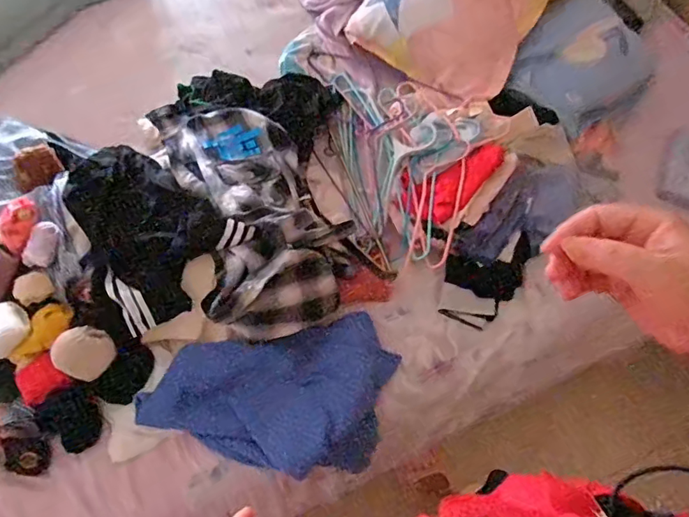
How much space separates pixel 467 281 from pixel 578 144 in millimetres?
390

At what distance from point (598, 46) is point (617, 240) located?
990 mm

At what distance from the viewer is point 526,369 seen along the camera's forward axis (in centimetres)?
99.2

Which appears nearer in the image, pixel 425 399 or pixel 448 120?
pixel 425 399

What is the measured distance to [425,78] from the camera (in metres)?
1.127

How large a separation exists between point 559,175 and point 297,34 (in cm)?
73.2

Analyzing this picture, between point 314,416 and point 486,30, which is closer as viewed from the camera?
point 314,416

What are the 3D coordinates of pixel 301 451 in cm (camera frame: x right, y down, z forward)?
(-7.6, 33.8, 88.4)

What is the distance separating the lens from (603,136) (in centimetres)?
115.5

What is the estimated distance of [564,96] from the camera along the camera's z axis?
1.108 meters

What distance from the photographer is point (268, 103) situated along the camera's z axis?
1.090 metres

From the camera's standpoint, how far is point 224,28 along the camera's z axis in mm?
1296

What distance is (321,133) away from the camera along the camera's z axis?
1.150 metres

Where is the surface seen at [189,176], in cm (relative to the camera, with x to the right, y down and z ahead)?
(-28.9, -15.3, 94.3)

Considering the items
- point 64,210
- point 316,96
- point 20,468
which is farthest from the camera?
point 316,96

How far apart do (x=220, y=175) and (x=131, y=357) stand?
355mm

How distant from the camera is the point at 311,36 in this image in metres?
1.249

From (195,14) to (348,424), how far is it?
1.089 metres

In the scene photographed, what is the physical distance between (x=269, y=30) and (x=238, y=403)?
0.938m

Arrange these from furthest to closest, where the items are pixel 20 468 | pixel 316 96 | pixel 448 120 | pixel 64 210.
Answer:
pixel 316 96 > pixel 448 120 > pixel 64 210 > pixel 20 468

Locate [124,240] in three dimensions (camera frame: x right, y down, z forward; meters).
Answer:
(-0.380, -0.030, 0.873)

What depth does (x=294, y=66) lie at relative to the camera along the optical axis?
121.9 cm

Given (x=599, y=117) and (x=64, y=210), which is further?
(x=599, y=117)
